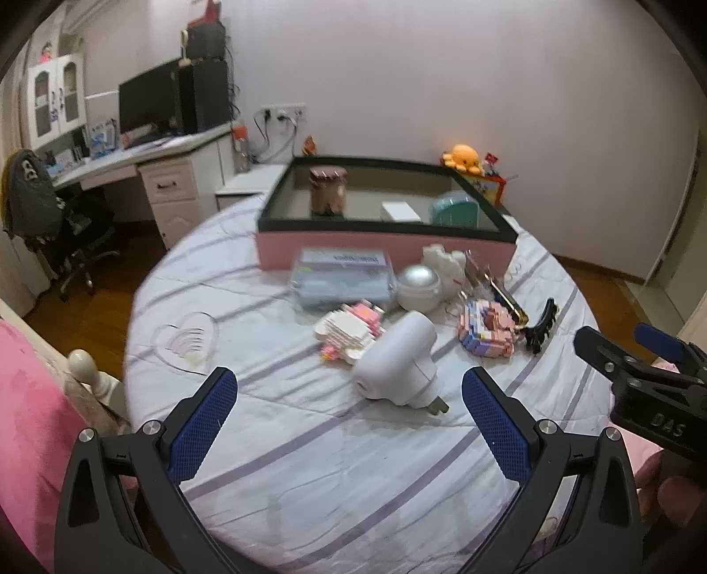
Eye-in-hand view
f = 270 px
Prompt: is the white plug adapter at (397, 362) further away than 36 cm from cam
(yes/no)
Response: No

Prompt: how far is it the surface at (341, 169) to the white plug adapter at (397, 362)
Response: Approximately 26.3 cm

Prompt: From the camera, how far is the white striped cloth at (336, 477)?
Response: Approximately 13.7 cm

Prompt: Tell me which of the desk at (132, 154) and the pink storage box at (384, 251) is more distant from the lens.
Response: The desk

Prompt: Which of these is closer to the viewer: the small white box at (400, 212) or the silver ball at (417, 281)?
Response: The silver ball

